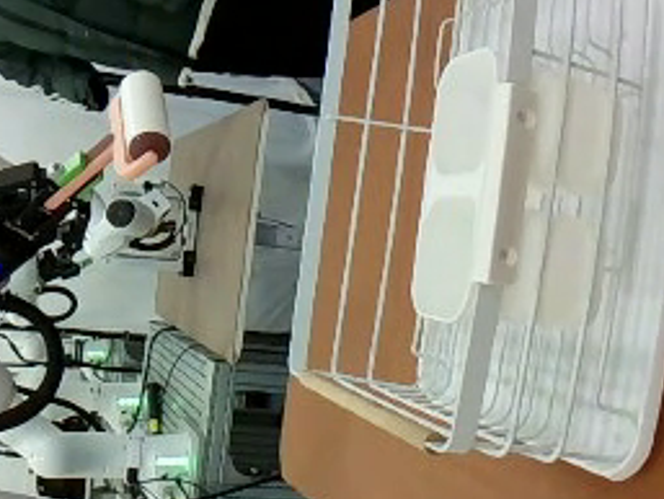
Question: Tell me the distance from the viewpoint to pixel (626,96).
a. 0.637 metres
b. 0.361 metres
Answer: a.

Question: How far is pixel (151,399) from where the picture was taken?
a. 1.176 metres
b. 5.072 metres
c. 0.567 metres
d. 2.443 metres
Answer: d.

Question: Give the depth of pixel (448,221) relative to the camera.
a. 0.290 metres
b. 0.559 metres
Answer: b.

